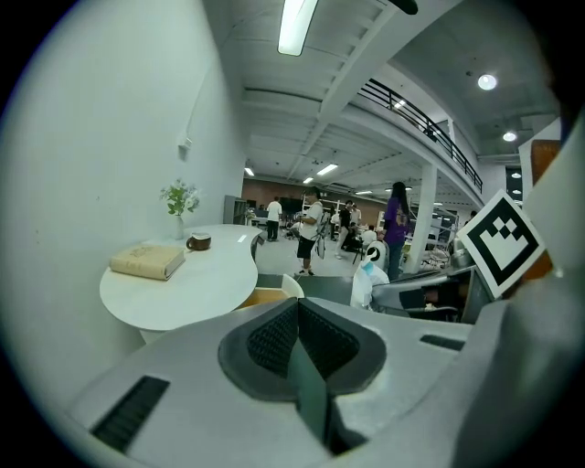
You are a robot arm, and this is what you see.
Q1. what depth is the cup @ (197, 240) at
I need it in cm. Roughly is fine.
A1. 53

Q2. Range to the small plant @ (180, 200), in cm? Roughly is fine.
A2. 54

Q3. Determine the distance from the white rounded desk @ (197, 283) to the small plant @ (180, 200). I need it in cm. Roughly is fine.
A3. 45

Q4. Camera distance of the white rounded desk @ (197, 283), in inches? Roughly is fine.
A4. 13

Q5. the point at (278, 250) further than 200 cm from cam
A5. yes

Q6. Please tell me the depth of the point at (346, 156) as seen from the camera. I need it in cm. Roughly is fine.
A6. 333

